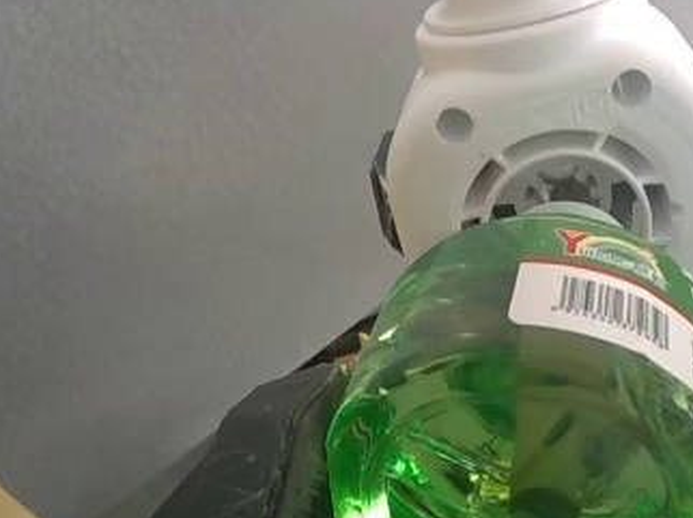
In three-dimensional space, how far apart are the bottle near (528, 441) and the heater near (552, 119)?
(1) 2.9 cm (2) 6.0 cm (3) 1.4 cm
(2)
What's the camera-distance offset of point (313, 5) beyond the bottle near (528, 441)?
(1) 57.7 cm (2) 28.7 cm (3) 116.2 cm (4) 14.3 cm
(1)
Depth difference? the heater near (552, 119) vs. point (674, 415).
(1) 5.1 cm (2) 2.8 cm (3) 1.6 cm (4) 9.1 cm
(1)
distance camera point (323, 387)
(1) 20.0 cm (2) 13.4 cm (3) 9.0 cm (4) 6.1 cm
(3)
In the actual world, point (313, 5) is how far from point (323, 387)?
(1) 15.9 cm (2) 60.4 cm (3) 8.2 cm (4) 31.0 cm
(2)
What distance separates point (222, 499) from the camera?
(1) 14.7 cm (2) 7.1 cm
(2)
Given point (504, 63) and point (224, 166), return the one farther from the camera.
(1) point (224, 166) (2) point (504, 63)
(1)
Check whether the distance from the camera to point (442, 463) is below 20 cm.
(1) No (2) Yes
(2)
